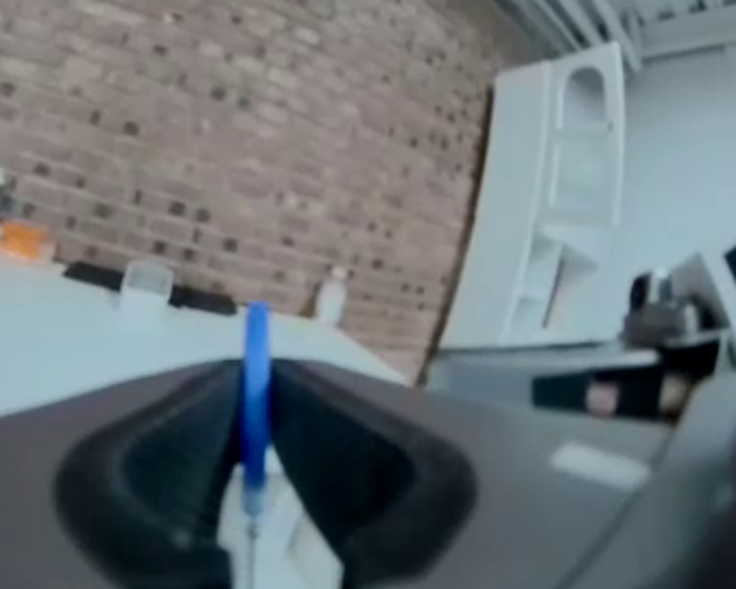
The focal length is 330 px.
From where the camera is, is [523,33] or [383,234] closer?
[383,234]

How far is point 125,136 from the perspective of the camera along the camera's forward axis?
0.59m

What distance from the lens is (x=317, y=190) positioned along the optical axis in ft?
3.20

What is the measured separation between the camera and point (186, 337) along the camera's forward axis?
0.59m

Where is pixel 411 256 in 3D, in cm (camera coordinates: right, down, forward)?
(16.6, -14.0, 129.6)

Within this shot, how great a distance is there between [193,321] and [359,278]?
2.036ft

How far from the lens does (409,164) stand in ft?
3.85

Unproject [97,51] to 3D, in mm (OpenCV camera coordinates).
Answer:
(-639, -583, 469)

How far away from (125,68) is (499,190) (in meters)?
1.37

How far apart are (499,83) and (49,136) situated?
1.69m

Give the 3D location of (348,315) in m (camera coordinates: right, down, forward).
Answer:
(-0.066, 0.073, 1.188)

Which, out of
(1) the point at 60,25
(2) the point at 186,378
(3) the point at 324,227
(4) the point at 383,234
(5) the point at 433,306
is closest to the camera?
(2) the point at 186,378

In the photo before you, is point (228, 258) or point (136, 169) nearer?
point (136, 169)

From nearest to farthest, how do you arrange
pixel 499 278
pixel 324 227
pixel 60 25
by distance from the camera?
pixel 60 25 → pixel 324 227 → pixel 499 278

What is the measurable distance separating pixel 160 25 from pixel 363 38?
68.0cm

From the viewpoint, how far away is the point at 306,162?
3.034 feet

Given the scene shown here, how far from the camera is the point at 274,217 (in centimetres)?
91.3

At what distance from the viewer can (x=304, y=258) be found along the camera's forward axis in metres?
1.02

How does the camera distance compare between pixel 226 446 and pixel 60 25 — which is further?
pixel 60 25

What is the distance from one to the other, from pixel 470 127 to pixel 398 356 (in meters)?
0.99

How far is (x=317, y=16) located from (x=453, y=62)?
2.149 ft

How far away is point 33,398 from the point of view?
259 mm

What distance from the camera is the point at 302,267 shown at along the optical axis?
40.20 inches
